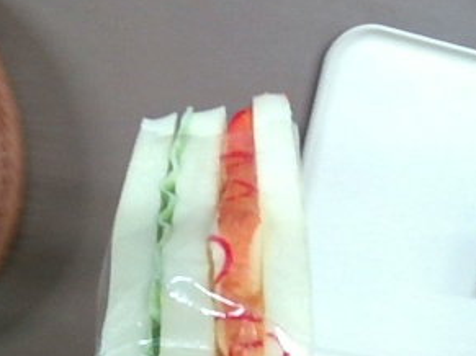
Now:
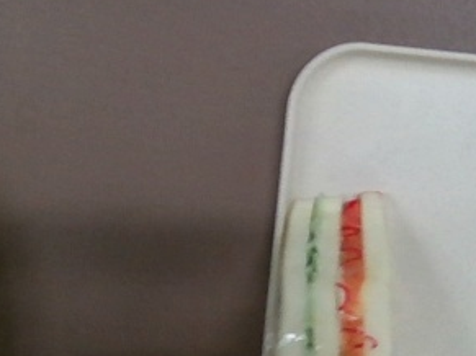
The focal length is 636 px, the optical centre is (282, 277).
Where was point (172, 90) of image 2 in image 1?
[240, 38]
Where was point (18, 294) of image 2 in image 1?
[96, 179]
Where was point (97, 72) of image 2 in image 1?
[186, 17]
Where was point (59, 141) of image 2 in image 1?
[149, 64]
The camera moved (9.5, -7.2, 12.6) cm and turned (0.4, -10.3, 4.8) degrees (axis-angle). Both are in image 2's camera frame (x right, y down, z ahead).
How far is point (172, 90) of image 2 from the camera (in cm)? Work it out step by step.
In image 1: (240, 38)
Lens distortion: small
Without the rotation = (240, 38) rotated by (-0.4, 10.3, -4.8) degrees = (335, 42)
Parallax in x = 335 - 172 = 163 px
Pixels from centre = 335 - 282 = 53 px
Depth = (focal length * move right - pixels from centre * move ahead) / parallax = (636 * 9.5 - 53 * 12.6) / 163 = (6042 - 667.8) / 163 = 5374.2 / 163 = 33.0 cm
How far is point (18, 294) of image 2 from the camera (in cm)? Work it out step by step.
In image 1: (96, 179)
Lens distortion: small
Without the rotation = (96, 179) rotated by (-0.4, 10.3, -4.8) degrees = (208, 198)
Parallax in x = 208 - 18 = 190 px
Pixels from centre = 208 - 282 = -74 px
Depth = (focal length * move right - pixels from centre * move ahead) / parallax = (636 * 9.5 - (-74) * 12.6) / 190 = (6042 - (-932.4)) / 190 = 6974.4 / 190 = 36.7 cm
